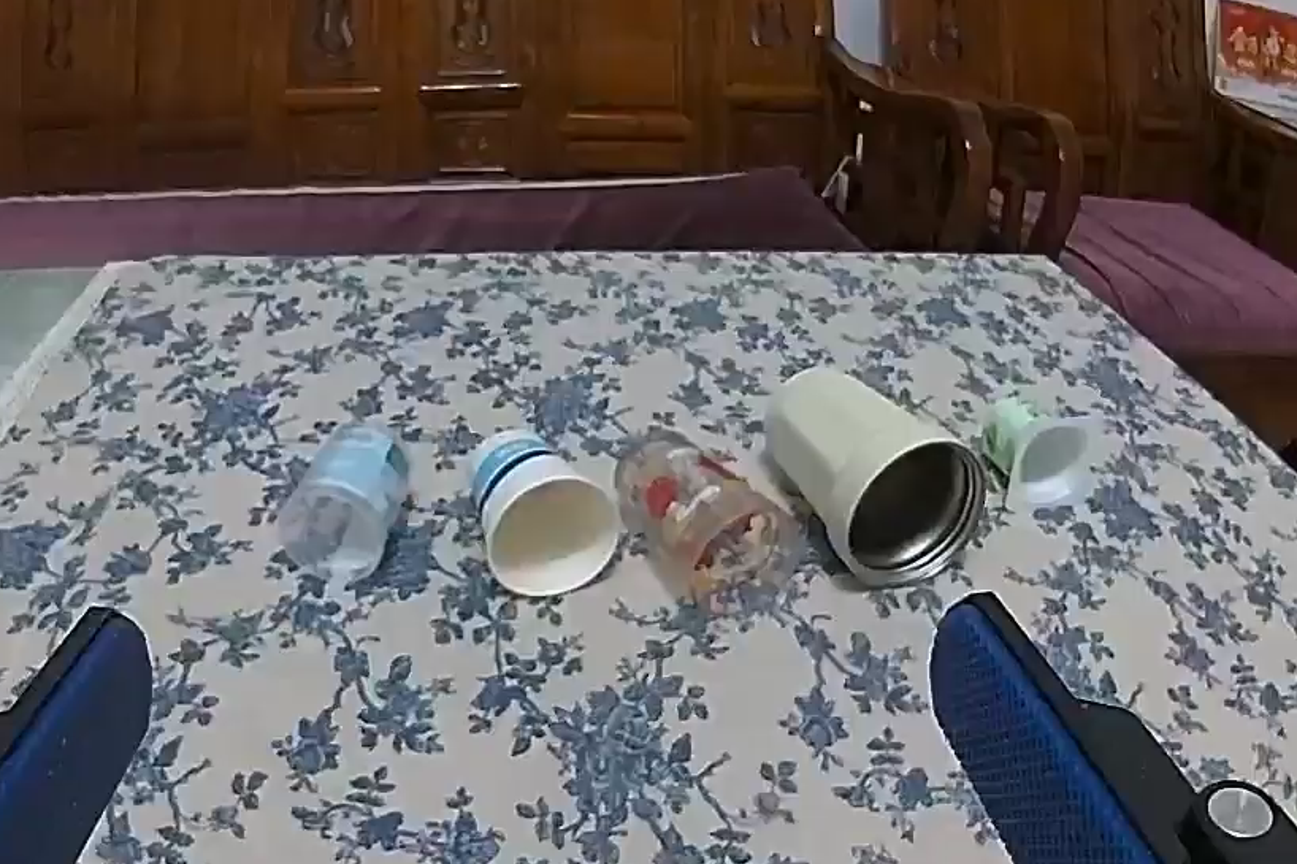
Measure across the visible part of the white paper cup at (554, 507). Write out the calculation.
True size ~ 6.7 cm
Opposite edges: (481, 526), (607, 494)
Size in pixels = sqrt((607 - 481)**2 + (526 - 494)**2) = 130 px
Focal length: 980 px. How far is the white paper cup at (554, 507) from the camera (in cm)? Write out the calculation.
Depth = focal length * true size / size in pixels = 980 * 6.7 / 130 = 50.5 cm
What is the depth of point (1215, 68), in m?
1.536
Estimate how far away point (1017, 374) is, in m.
0.729
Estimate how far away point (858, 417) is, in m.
0.522
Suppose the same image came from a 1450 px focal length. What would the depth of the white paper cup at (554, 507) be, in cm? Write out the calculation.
Depth = focal length * true size / size in pixels = 1450 * 6.7 / 130 = 74.7 cm
